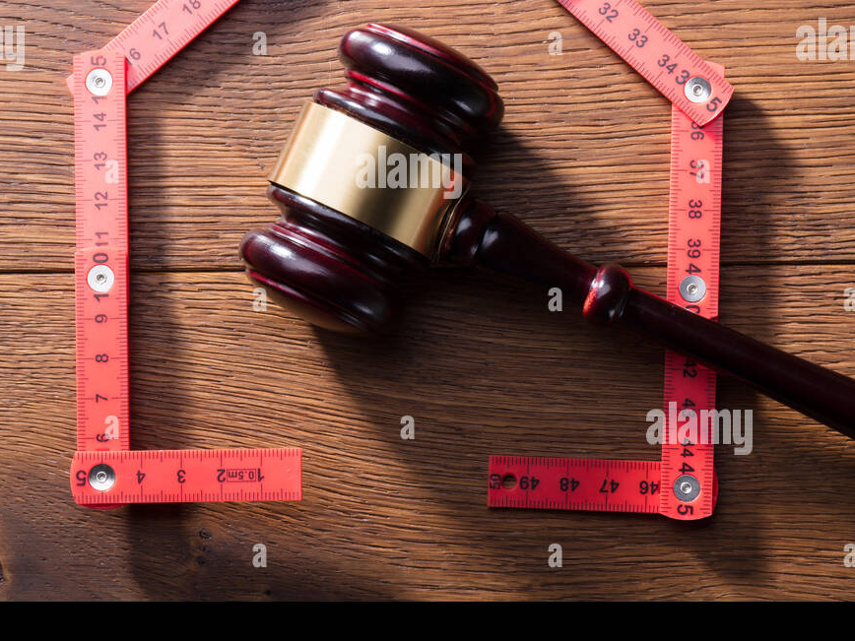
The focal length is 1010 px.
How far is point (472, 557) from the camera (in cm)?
25.9
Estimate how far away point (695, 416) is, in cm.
25.6
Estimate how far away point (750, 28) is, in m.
0.26
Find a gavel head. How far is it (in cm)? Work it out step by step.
Pixel: (373, 177)
Edges: (301, 315), (439, 44)
Size in the image = √((439 - 301)² + (315 - 44)²) = 304 px
Real size ≈ 7.0 cm
Distance from the camera = focal length × real size / size in the image = 1010 × 7.0 / 304 = 23.3 cm
